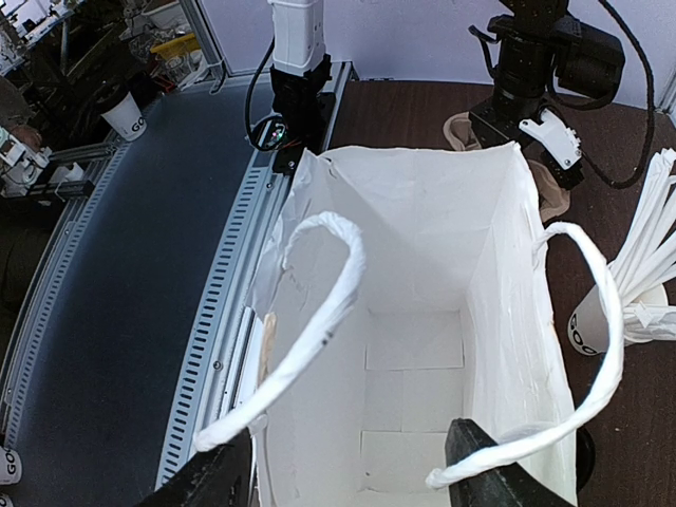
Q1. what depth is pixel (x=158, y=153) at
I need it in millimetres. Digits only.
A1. 632

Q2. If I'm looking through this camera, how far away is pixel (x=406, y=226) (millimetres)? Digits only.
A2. 234

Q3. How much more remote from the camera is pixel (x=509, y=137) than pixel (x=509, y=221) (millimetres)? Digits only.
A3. 167

